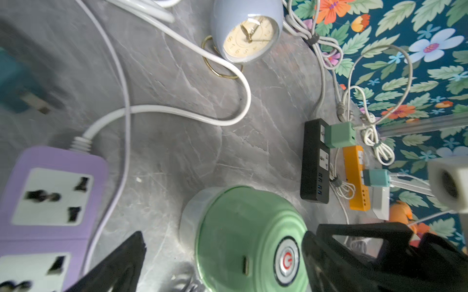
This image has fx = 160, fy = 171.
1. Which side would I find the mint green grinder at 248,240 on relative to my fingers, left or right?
In this image, the mint green grinder at 248,240 sits on the gripper's right.
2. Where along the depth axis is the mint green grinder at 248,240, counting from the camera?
From the lens, the mint green grinder at 248,240 is about 106 millimetres away.
